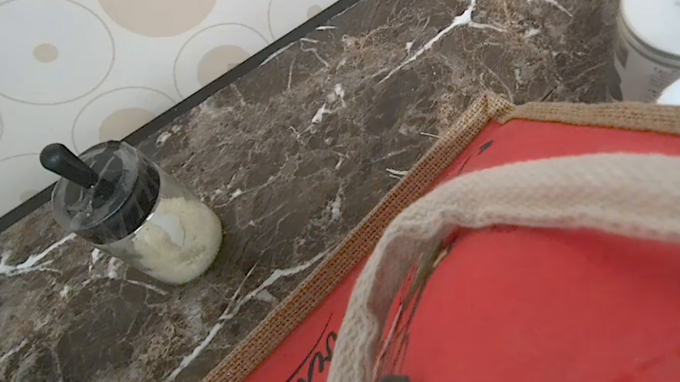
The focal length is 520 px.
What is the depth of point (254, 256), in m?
0.412
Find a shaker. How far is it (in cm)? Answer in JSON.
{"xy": [119, 202], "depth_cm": 33.1}
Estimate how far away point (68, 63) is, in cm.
46.5
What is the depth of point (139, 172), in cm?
34.2
